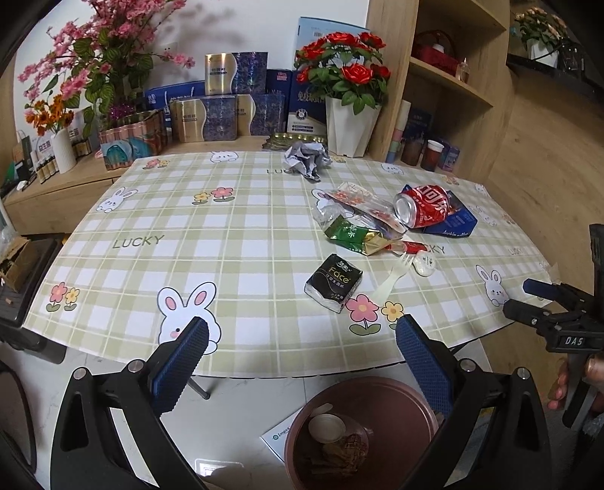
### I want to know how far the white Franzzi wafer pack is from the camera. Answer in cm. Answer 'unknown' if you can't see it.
unknown

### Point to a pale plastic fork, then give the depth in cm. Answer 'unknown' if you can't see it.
<390, 279>, 29.7 cm

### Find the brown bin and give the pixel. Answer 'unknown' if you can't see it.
<362, 434>

